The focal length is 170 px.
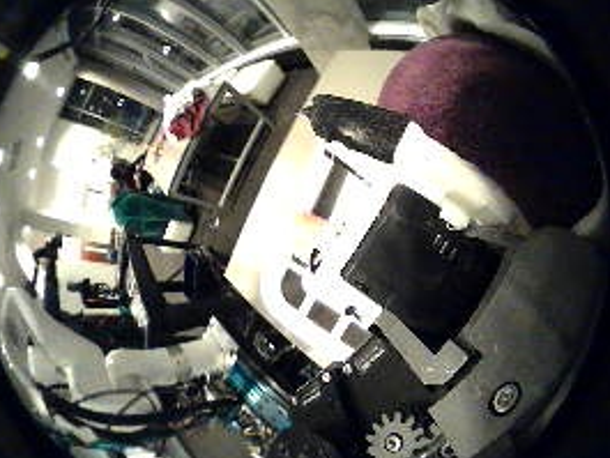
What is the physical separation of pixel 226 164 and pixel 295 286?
181.9 centimetres

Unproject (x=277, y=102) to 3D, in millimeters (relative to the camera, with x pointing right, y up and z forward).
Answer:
(-280, 1393, 1623)

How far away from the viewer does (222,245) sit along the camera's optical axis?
159.5cm

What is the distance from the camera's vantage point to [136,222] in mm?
1349

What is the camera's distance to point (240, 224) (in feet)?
5.012

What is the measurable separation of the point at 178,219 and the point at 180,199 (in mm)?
701

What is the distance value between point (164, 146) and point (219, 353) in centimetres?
198.3

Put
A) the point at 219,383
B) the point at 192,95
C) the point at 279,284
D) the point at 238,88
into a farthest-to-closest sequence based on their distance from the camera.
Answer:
the point at 238,88
the point at 192,95
the point at 219,383
the point at 279,284

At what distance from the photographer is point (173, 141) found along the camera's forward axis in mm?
1116

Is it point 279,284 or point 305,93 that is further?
point 305,93

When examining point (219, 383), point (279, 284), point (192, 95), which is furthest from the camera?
point (192, 95)

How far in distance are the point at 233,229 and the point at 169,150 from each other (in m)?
0.963

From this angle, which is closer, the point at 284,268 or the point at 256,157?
the point at 284,268

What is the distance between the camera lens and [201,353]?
353 millimetres

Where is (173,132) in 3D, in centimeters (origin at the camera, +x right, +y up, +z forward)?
(-96.6, 73.5, 97.1)

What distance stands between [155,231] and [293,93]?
86.20 inches

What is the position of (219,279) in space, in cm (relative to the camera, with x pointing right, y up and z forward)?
(-62.7, -37.8, 116.4)

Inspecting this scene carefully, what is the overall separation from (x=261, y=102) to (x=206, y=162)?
1.077 meters

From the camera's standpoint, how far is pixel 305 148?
0.471 meters

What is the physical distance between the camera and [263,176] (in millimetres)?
1512

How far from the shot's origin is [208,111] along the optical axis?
96.2 centimetres

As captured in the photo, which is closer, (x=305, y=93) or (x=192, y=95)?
(x=192, y=95)

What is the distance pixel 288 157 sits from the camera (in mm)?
492
